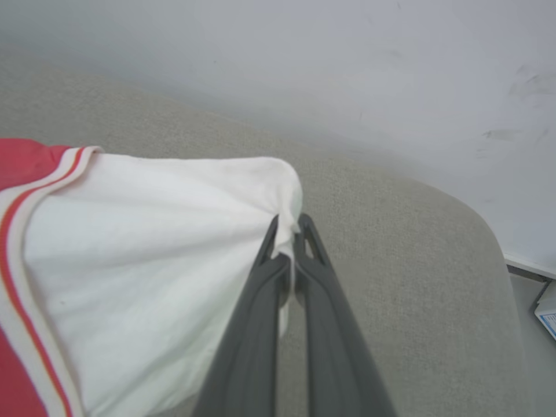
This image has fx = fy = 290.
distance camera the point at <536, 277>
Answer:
I'd estimate 29.5 inches.
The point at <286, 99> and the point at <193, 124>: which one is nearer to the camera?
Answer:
The point at <193, 124> is in front.
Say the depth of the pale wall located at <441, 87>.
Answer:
It's 14.7 inches away.
